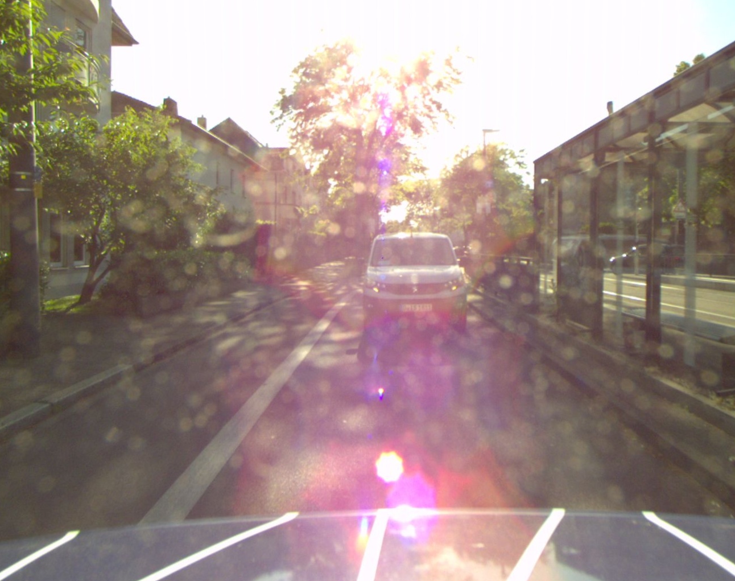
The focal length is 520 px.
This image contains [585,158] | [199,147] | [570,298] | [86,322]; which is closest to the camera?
[585,158]

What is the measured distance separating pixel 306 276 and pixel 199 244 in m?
5.08

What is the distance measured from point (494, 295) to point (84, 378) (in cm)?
895

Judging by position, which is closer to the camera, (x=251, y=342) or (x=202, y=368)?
(x=202, y=368)

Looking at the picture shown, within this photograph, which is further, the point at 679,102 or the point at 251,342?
the point at 251,342

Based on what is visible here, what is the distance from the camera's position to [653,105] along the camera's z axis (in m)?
4.66

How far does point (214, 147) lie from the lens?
28883 mm

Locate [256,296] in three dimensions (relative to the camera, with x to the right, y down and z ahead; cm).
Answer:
(-334, 16, 1594)

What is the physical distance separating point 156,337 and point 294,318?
11.8ft

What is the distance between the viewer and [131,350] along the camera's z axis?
8.12 meters

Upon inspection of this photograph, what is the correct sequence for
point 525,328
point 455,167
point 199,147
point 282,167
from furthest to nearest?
point 455,167 → point 282,167 → point 199,147 → point 525,328

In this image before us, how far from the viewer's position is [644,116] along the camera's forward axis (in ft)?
15.9

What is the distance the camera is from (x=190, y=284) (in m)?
12.7

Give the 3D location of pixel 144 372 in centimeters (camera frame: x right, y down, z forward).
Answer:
(-290, 104, 697)

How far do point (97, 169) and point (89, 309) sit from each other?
3.21 metres

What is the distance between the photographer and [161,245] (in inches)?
871

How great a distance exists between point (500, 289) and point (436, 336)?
3415 mm

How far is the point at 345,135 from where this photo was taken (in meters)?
37.2

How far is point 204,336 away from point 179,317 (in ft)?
7.19

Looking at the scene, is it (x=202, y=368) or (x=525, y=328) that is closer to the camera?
(x=202, y=368)

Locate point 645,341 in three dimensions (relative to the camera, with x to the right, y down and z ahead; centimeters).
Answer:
(270, 48, 496)

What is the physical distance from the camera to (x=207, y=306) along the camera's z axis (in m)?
13.3

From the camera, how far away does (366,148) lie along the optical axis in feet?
117
